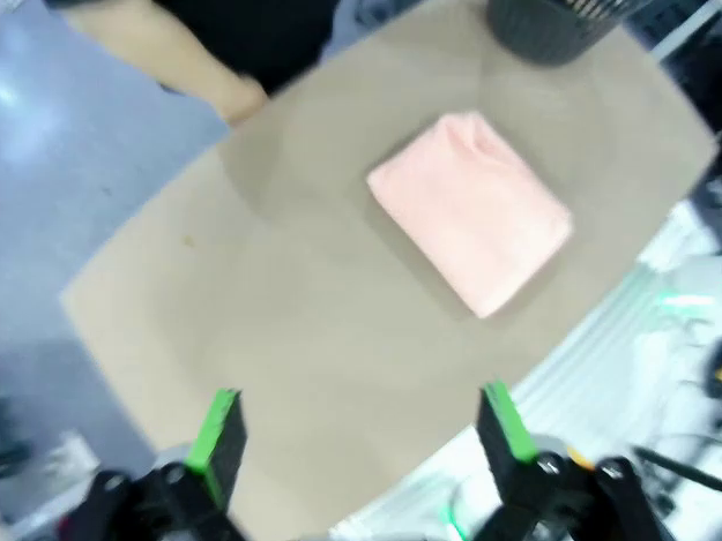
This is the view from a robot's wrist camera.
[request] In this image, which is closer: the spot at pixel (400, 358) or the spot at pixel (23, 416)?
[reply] the spot at pixel (400, 358)
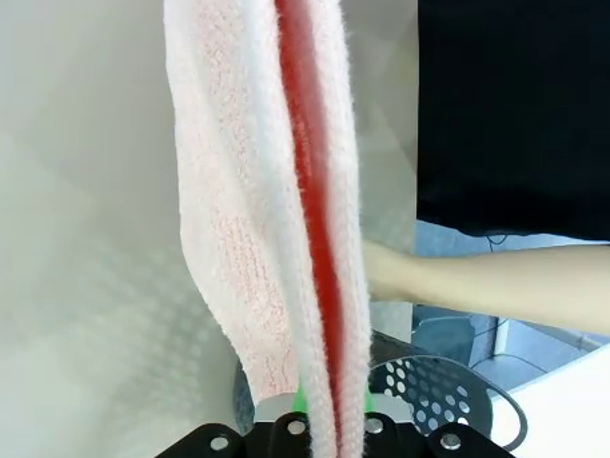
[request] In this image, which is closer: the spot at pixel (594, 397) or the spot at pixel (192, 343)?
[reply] the spot at pixel (192, 343)
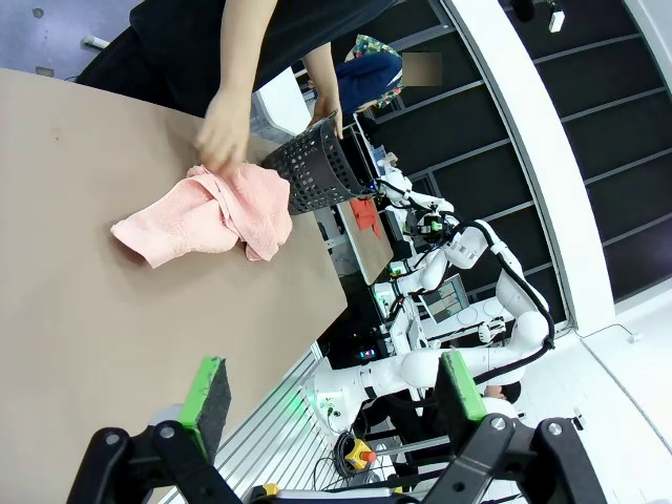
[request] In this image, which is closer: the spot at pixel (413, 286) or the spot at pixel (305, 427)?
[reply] the spot at pixel (305, 427)
